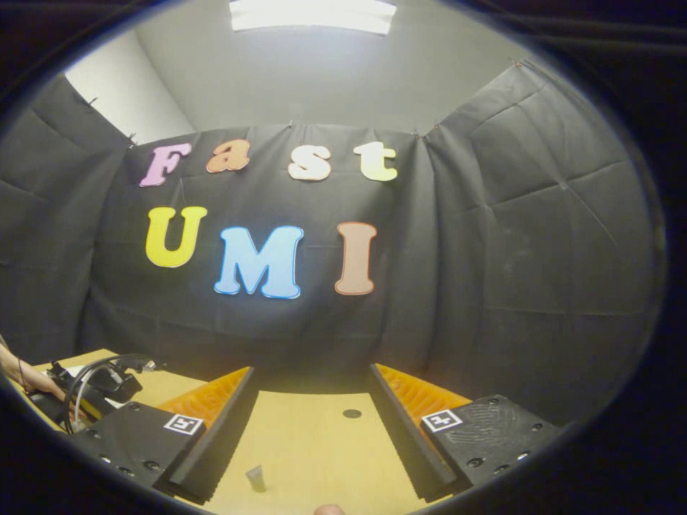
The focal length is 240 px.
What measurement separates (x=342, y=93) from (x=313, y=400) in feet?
8.23

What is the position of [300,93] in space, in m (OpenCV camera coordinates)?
(-0.333, -1.825, 1.620)

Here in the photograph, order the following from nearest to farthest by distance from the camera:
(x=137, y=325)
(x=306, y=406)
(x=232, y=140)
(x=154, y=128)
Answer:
(x=306, y=406) < (x=137, y=325) < (x=232, y=140) < (x=154, y=128)

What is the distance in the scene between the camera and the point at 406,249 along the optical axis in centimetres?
80.5

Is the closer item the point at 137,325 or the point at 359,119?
the point at 137,325

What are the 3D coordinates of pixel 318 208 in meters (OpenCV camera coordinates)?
(-0.089, -0.208, 0.824)

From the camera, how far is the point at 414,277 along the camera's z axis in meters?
0.77

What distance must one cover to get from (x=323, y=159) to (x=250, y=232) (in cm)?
47.9

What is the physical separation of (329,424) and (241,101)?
285.6 cm

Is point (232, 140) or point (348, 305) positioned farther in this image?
point (232, 140)

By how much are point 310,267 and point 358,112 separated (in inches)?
78.59

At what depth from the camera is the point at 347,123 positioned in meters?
1.95

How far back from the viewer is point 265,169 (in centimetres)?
84.8

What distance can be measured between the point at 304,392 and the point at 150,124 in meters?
2.77

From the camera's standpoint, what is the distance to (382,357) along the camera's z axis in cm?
73.3

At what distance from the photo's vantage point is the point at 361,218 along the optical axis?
2.717ft

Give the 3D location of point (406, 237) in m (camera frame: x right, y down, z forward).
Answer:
(0.237, -0.086, 0.816)

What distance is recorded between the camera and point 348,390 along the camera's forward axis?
2.265ft

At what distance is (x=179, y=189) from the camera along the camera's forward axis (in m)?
0.77

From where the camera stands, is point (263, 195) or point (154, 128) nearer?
point (263, 195)

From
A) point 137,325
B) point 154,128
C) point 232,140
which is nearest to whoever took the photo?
point 137,325

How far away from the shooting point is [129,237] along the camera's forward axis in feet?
2.22

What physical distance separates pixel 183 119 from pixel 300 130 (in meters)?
2.15
